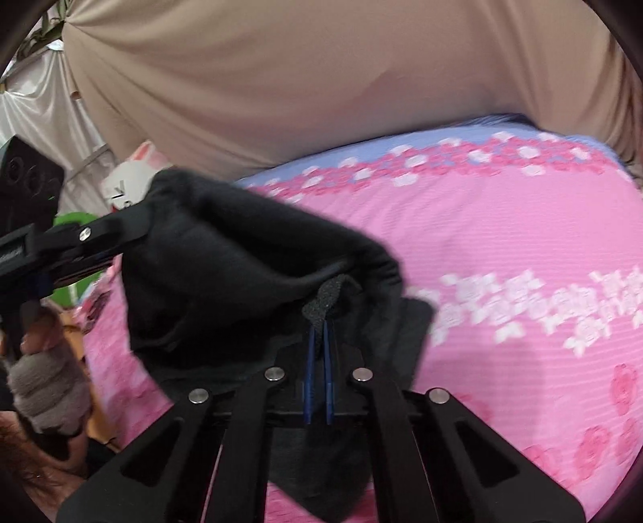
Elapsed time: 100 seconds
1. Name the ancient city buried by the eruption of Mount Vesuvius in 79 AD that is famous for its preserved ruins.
Pompeii
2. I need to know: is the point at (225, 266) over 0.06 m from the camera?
Yes
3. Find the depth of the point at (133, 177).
It's about 0.664 m away.
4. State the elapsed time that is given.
The elapsed time is 100 seconds.
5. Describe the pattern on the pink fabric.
It has white and darker pink flowers over fine stripes.
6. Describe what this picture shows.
A black gripper holds a bunched-up piece of dark cloth over a pink floral bedspread, with beige fabric behind it and a hand in a fuzzy grey covering at the left.
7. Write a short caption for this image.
A black gripper lifting a dark cloth above a flowery bed cover.
